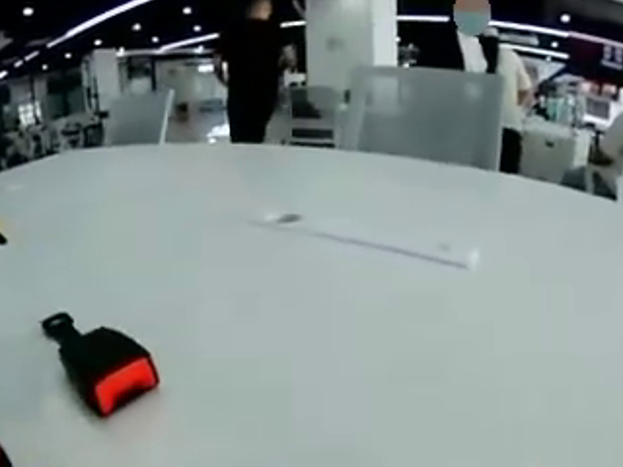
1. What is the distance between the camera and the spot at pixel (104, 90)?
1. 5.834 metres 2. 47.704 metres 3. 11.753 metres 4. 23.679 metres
1.
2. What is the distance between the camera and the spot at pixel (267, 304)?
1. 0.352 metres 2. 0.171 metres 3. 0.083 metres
1.
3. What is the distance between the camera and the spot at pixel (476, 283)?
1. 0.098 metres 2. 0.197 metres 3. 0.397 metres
3.
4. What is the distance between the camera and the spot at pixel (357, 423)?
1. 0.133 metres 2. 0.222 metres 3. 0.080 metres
2.
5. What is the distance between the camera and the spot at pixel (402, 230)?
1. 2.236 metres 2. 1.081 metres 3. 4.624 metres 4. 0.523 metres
4.
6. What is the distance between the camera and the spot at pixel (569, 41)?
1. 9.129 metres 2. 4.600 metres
2.
